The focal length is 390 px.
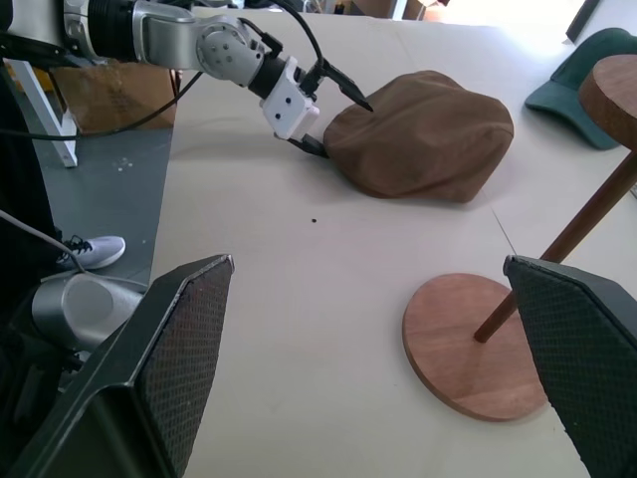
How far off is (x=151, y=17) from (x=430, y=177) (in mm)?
327

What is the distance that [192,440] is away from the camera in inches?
2.90

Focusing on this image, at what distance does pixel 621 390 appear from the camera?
0.06 metres

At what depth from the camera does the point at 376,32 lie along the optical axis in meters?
0.76

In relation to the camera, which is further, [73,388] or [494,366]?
[494,366]

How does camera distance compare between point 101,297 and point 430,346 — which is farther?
point 101,297

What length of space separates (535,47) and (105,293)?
2.988ft

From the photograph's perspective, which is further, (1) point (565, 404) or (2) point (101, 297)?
(2) point (101, 297)

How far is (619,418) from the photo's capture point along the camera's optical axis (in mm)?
64

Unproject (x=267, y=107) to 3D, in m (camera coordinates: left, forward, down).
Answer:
(0.050, 0.425, -0.143)

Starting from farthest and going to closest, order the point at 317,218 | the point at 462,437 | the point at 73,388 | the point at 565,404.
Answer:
the point at 317,218 > the point at 462,437 > the point at 565,404 > the point at 73,388

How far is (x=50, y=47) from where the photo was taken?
350 millimetres

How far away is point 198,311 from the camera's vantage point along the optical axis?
0.08 meters

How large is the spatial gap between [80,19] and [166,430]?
0.41 m

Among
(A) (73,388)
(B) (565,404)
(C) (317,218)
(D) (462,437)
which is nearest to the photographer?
(A) (73,388)

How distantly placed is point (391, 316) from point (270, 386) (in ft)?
0.42

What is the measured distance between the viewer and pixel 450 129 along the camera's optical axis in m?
0.46

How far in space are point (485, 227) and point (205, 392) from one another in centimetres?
43.5

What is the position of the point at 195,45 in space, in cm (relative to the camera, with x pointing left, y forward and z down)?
(11.6, 38.4, -19.1)

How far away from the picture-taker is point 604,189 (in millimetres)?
211

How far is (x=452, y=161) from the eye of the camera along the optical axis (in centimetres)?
44.8

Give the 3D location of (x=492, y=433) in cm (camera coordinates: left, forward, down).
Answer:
(-14.4, 31.1, 15.7)
